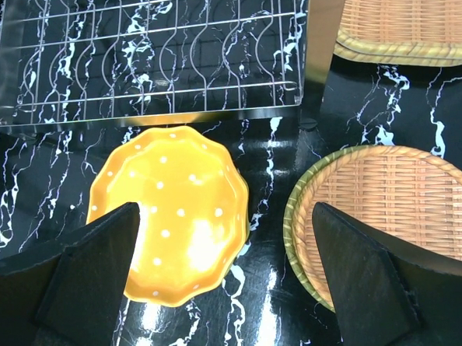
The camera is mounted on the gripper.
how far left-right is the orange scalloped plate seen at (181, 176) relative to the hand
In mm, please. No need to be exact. 52 mm left
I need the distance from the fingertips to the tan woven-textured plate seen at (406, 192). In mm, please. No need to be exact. about 234 mm
